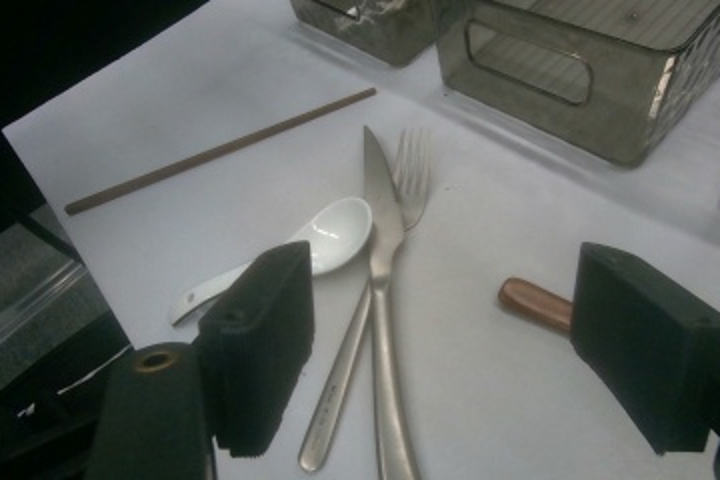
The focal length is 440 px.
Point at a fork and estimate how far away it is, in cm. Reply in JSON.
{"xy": [411, 173], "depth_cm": 27.8}
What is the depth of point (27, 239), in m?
1.33
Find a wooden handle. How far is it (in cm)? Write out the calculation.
Position in the image: (523, 297)
Edges: (531, 319), (544, 290)
Span in pixels = √((544 − 531)² + (319 − 290)²) = 32 px
Real span ≈ 1.6 cm
Depth = focal length × real span ÷ span in pixels = 440 × 1.6 ÷ 32 = 22.0 cm
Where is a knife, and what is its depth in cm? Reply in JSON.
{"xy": [397, 459], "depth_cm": 18.7}
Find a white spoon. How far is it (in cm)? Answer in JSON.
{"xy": [337, 231], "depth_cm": 24.9}
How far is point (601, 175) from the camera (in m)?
0.25
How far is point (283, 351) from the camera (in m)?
0.08
